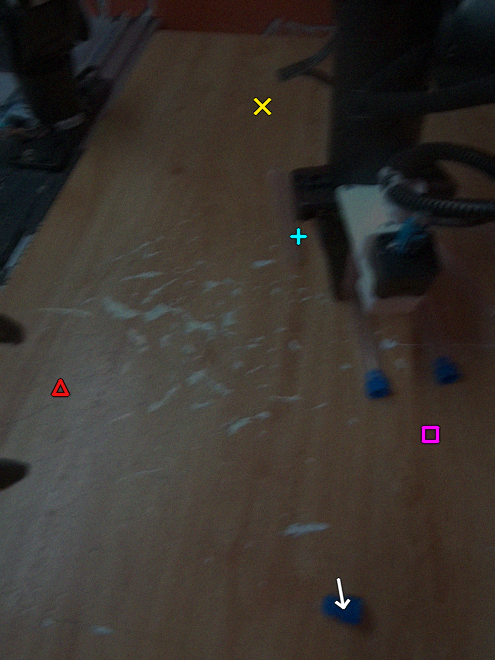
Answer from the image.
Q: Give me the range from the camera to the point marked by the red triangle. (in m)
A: 0.325
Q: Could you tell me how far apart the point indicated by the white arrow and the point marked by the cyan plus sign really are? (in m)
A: 0.342
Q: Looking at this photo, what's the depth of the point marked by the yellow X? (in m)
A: 0.591
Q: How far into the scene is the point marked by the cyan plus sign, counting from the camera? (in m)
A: 0.438
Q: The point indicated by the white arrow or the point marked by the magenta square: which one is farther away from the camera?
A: point marked by the magenta square
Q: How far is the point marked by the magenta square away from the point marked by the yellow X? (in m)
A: 0.483
